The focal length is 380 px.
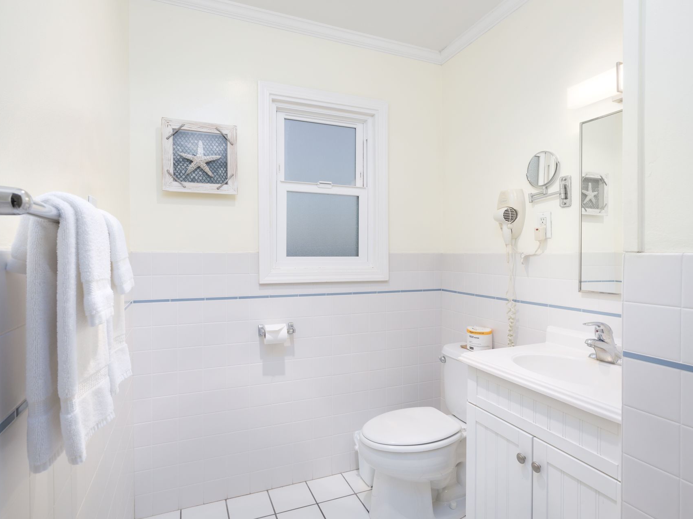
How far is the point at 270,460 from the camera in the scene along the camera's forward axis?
201 centimetres

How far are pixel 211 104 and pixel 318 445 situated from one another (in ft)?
6.26

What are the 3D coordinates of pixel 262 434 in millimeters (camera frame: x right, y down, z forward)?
(-444, 928, 1994)

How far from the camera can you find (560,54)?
64.7 inches

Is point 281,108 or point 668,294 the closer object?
point 668,294

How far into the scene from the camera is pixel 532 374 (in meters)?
1.22

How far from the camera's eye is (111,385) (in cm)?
70

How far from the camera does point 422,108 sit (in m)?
2.36

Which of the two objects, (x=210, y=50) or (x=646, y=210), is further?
(x=210, y=50)

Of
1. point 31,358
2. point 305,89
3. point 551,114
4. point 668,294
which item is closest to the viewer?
point 31,358

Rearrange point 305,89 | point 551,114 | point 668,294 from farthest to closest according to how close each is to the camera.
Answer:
point 305,89 → point 551,114 → point 668,294

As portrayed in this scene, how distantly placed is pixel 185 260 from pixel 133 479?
106cm

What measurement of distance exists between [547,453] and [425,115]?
6.36 ft

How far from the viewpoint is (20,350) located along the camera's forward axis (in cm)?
61

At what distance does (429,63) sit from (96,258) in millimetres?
2367

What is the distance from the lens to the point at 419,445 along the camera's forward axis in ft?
5.26

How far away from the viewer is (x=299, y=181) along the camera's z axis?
2.13 metres

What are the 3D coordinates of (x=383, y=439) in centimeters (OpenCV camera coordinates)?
(16, 79, 165)

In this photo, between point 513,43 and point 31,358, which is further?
point 513,43

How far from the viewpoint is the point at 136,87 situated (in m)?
1.77

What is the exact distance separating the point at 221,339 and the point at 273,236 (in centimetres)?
60

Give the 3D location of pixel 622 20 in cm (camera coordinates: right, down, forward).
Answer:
(103, -89, 141)

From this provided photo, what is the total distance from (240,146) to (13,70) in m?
1.35
